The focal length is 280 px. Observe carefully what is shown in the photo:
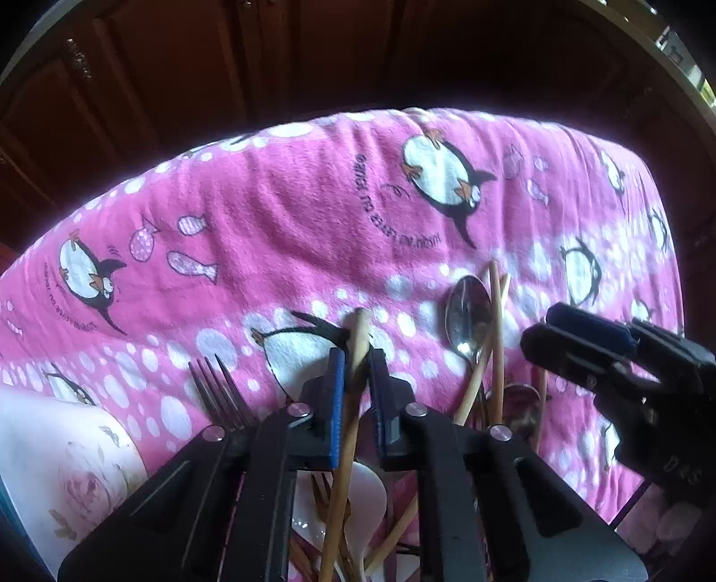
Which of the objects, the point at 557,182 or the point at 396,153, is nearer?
the point at 396,153

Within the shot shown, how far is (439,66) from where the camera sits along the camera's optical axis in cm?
60.0

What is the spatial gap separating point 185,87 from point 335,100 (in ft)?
1.42

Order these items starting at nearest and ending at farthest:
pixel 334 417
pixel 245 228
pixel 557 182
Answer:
pixel 334 417, pixel 245 228, pixel 557 182

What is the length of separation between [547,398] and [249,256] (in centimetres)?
18.7

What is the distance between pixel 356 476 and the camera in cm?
11.6

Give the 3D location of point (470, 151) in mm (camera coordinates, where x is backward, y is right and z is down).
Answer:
(-117, 58, -71)

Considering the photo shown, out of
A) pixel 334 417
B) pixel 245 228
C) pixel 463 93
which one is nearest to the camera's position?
pixel 334 417

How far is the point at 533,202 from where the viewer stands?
134 mm

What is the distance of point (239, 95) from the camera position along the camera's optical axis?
0.54m

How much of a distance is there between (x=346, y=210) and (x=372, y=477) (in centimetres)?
12.8

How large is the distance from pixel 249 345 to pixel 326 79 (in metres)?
0.76

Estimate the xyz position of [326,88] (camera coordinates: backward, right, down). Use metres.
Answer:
(-0.617, -0.079, -0.572)

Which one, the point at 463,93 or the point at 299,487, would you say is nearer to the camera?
the point at 299,487

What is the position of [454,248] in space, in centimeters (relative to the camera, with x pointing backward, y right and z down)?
(-13.4, 5.2, -2.3)

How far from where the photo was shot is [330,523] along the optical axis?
9.8 centimetres

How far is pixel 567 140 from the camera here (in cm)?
12.8

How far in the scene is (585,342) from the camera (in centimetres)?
8.2

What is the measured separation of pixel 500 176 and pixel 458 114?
1.57 inches

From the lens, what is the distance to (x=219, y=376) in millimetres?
122

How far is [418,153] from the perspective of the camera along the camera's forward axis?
111 mm

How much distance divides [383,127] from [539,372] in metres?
0.16
